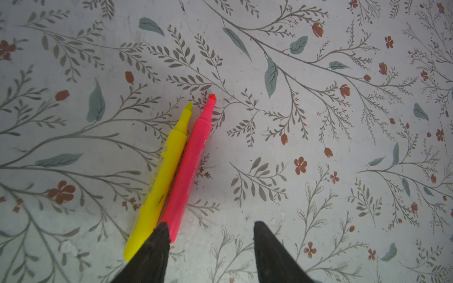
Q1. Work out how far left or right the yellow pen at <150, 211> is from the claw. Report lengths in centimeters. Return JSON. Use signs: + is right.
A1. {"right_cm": -4.6}

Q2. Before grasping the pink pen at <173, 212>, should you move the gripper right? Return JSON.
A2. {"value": false}

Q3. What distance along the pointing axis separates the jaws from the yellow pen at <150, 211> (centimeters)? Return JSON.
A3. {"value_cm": 2.2}

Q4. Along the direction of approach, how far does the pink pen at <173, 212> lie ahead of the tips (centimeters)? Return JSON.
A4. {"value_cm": 2.5}

